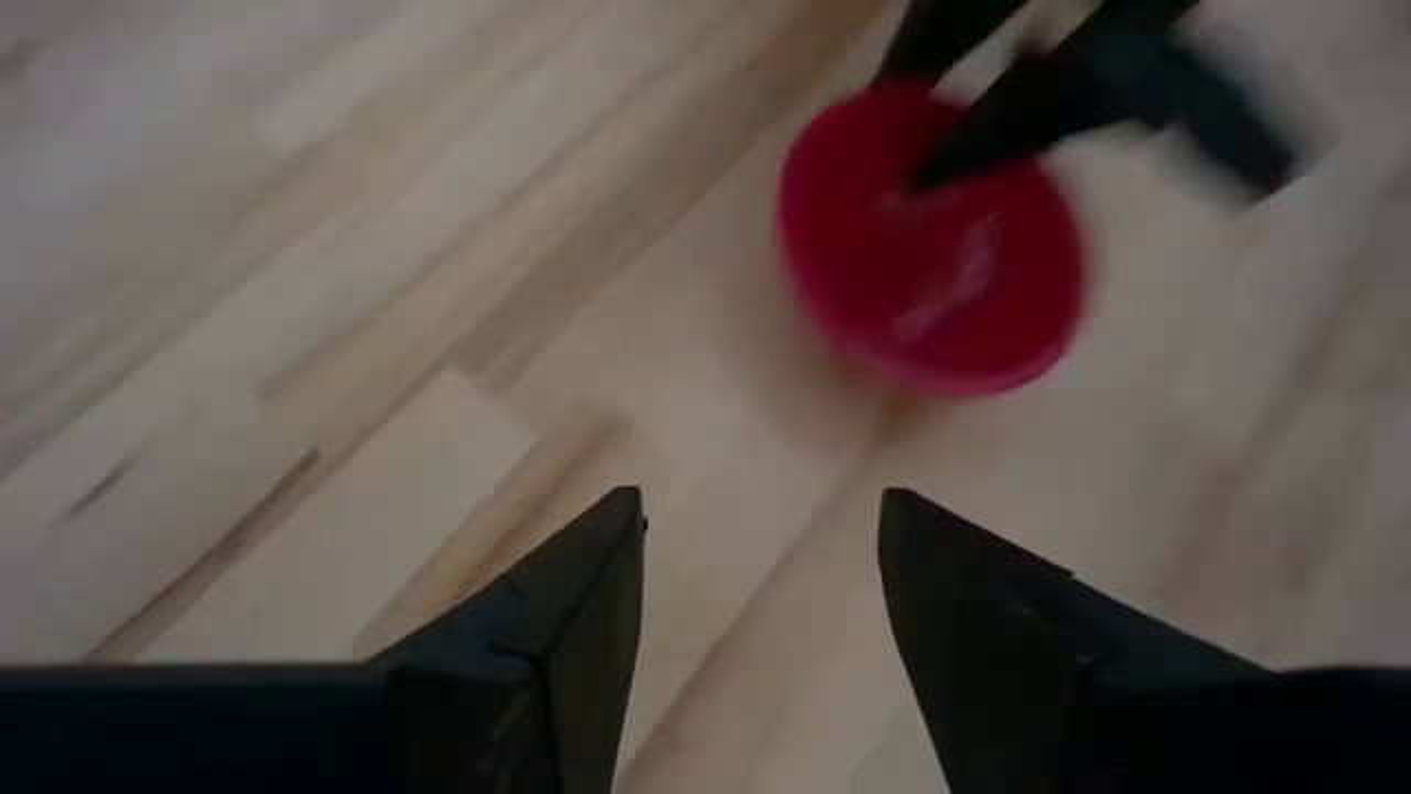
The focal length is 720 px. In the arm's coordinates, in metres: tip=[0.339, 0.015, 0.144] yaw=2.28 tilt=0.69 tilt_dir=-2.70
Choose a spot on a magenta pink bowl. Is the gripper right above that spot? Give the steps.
Magenta pink bowl: at (938, 243)
Going straight down, the gripper lands at: (651, 589)
Offset right in the image ~ 0.100 m
Offset up in the image ~ 0.124 m
Image right, in the arm's axes = (cos(yaw), sin(yaw)) = (cos(2.28), sin(2.28)) = (-0.651, 0.759)
Image up, in the arm's axes = (-sin(yaw), cos(yaw)) = (-0.759, -0.651)
Move = offset right * image right + offset up * image up = 0.100 * (-0.651, 0.759) + 0.124 * (-0.759, -0.651) = (-0.159, -0.005) m
Target = tip + move = (0.339, 0.015) + (-0.159, -0.005) = (0.180, 0.010) m
Distance to move = sqrt((-0.159)**2 + (-0.005)**2) = 0.159 m
Lined up (within 0.02 m)? 0.159 >= 0.02, so no
